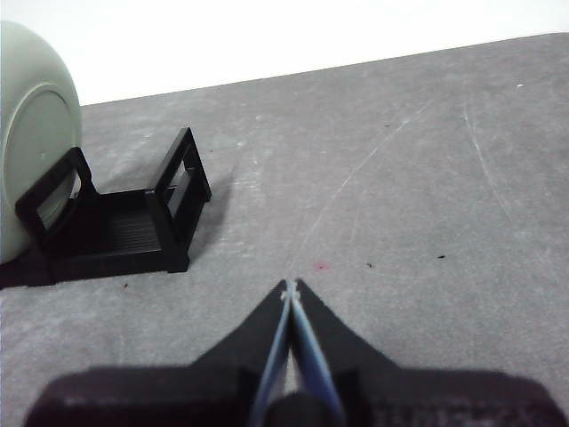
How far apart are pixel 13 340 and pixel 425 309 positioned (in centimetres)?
29.7

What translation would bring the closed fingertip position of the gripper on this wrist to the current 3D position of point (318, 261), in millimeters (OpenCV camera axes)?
(22, 13, 184)

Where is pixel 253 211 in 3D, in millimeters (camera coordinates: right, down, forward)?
(-37, -1, 390)

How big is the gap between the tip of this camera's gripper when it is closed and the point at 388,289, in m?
0.166

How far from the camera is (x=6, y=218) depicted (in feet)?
0.992

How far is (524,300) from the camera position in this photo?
10.13 inches

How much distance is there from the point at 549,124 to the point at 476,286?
27.1 cm

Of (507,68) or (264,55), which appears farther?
(264,55)

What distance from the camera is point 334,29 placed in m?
0.716

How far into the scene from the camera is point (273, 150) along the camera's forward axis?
0.494 meters

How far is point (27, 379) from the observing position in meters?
0.266

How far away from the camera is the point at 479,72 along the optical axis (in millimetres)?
600

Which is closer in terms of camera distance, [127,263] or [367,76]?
[127,263]

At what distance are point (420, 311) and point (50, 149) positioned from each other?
327 millimetres

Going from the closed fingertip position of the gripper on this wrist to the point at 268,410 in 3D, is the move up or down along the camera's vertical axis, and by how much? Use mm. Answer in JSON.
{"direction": "down", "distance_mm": 18}

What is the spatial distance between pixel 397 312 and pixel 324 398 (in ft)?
0.648

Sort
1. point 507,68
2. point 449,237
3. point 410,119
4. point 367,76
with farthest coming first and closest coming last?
point 367,76, point 507,68, point 410,119, point 449,237

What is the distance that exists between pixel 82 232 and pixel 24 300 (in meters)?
0.083

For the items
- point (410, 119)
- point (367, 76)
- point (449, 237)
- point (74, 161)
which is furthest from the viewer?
point (367, 76)

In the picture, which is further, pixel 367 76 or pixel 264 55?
pixel 264 55

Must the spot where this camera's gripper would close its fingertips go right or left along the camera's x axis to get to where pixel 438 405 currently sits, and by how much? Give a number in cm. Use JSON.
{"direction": "right", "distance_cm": 1.9}

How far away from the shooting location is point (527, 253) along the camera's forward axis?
0.289 meters

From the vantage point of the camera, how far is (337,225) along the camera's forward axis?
35.1cm

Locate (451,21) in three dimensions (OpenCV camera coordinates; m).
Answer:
(0.280, -0.334, 0.707)

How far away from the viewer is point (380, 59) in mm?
741

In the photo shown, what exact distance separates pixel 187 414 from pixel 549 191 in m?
0.375

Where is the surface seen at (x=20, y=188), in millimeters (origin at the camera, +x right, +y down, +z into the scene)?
(-210, -19, 312)
